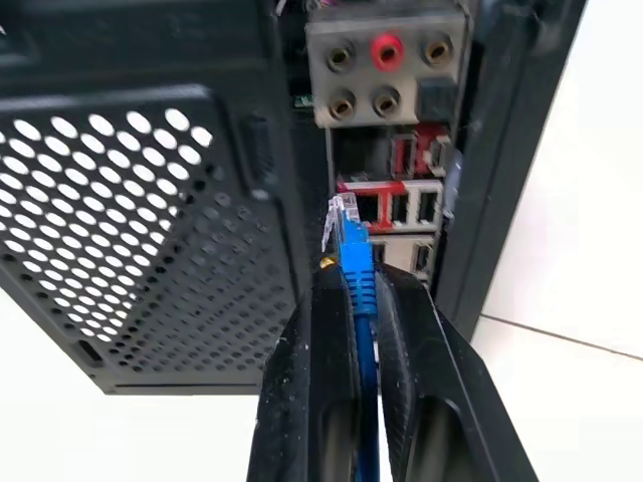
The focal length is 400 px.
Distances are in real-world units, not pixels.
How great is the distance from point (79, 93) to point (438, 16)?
89mm

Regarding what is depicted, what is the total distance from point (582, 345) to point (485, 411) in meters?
0.20

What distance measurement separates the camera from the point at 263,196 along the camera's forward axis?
120 millimetres

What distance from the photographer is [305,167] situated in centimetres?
11.8

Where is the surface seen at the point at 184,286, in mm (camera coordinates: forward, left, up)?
(150, 50, -17)

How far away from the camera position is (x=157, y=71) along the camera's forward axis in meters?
0.09

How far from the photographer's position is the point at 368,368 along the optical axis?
3.01 inches

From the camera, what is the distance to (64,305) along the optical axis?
159 millimetres

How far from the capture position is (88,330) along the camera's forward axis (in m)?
0.17

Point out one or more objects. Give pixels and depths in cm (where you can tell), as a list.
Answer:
- small squarish port (366,208): 12.6 cm
- thin bright blue ethernet cable (358,285)

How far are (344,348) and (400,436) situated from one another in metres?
0.02

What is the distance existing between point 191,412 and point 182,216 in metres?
0.13

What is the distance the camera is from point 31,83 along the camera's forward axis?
9.7cm

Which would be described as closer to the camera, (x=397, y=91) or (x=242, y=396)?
(x=397, y=91)

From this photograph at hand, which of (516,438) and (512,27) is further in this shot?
(512,27)

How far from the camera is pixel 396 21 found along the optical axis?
8.9 cm

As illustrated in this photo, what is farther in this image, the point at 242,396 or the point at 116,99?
the point at 242,396

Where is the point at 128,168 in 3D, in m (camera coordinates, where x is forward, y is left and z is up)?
(0.114, 0.054, 0.021)
